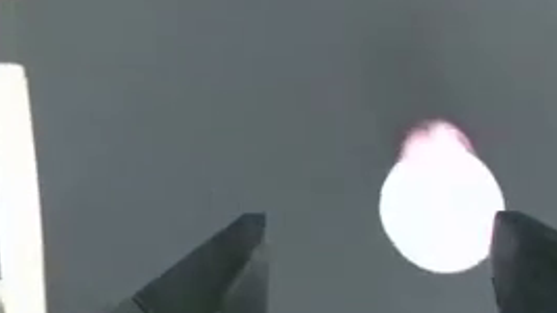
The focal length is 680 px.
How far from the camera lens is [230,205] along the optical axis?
22.7 centimetres

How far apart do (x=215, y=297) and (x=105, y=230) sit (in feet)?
0.566

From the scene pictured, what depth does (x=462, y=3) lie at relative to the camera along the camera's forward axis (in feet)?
0.651

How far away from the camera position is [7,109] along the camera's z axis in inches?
9.36

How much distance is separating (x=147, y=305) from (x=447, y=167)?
95mm

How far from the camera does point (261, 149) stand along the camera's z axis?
22.1cm

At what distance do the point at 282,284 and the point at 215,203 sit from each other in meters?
0.035

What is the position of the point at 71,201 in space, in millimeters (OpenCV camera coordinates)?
(-71, 15, 239)

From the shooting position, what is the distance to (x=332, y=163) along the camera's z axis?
0.217 m

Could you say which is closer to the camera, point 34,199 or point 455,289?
point 455,289

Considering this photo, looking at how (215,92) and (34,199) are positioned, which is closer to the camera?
(215,92)

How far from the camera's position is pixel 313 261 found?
224 mm

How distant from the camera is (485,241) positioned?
14.9 cm

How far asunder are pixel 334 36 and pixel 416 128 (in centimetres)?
3.8

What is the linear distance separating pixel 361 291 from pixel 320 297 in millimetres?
14

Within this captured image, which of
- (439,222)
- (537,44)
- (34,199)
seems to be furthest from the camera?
(34,199)

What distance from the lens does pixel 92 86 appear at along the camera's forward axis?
0.752 feet

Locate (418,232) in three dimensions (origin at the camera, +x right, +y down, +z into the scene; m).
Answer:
(0.032, 0.017, 0.152)

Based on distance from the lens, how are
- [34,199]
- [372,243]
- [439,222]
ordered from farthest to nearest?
[34,199] → [372,243] → [439,222]

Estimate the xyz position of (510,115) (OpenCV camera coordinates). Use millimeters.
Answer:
(71, -12, 202)

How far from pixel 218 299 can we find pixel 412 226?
8.6 cm

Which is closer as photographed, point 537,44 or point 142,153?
point 537,44

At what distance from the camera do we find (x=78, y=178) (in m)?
0.237
